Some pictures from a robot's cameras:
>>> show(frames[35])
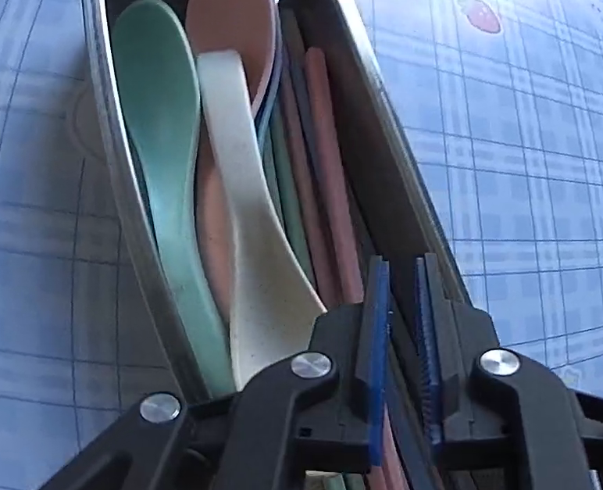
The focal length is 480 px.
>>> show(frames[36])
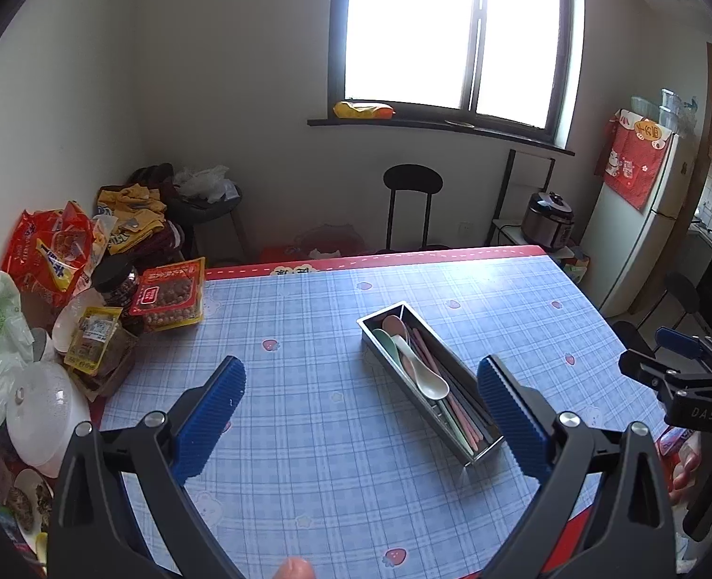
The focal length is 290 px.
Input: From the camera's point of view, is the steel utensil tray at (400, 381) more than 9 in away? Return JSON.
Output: {"result": true}
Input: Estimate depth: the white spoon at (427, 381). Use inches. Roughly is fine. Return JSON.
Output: {"result_in": 16}
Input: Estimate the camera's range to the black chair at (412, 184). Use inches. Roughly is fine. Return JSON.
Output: {"result_in": 45}
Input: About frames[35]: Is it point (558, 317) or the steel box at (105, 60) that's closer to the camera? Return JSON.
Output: {"result": "steel box at (105, 60)"}
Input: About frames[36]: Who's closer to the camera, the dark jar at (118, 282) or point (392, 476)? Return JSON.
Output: {"result": "point (392, 476)"}
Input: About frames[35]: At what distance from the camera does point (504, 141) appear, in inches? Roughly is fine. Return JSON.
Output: {"result_in": 9}
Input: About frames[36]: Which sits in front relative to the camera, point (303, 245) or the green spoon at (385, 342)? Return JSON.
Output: {"result": "green spoon at (385, 342)"}
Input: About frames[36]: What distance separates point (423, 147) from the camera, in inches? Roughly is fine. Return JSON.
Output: {"result_in": 47}
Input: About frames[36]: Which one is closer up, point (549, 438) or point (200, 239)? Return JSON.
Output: {"result": "point (549, 438)"}
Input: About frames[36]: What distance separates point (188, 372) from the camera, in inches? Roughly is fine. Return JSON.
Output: {"result_in": 16}
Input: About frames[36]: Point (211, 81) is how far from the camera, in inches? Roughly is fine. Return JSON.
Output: {"result_in": 33}
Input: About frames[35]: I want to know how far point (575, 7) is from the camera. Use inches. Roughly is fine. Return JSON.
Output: {"result_in": 11}
